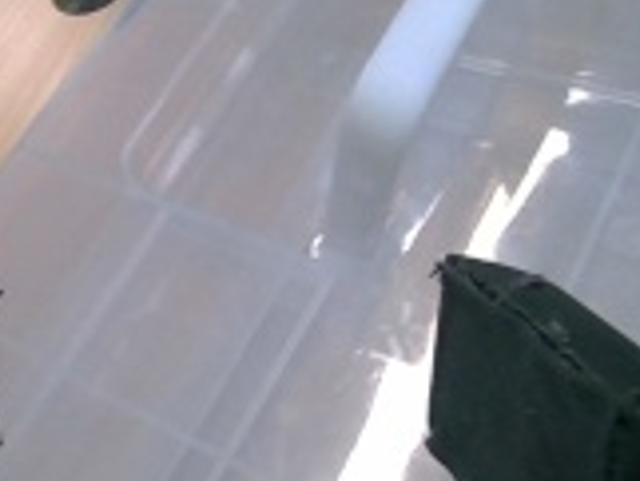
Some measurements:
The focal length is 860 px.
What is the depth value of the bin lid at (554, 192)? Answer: 39.7 cm.
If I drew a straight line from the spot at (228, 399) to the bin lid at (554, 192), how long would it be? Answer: 16.4 cm.
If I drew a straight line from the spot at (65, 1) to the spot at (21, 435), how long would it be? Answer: 28.1 cm.
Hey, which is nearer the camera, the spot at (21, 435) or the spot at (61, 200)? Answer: The spot at (21, 435).
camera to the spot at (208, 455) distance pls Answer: 34.8 cm.
